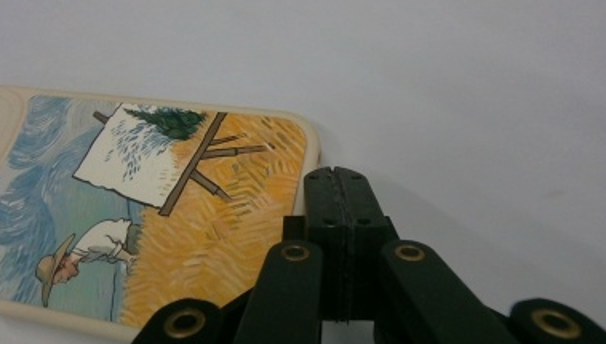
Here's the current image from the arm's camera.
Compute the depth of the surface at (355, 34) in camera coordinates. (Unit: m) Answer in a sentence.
The surface at (355, 34) is at a depth of 0.156 m.
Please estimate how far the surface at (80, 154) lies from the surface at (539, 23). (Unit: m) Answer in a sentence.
In the real scene, the surface at (80, 154) and the surface at (539, 23) are separated by 0.198 m, point to point.
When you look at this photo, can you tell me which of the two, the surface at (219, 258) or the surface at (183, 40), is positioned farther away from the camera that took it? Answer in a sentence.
Of the surface at (219, 258) and the surface at (183, 40), the one sitting further away is the surface at (183, 40).
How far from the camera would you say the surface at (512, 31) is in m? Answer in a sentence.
In this image, the depth of the surface at (512, 31) is roughly 0.149 m.
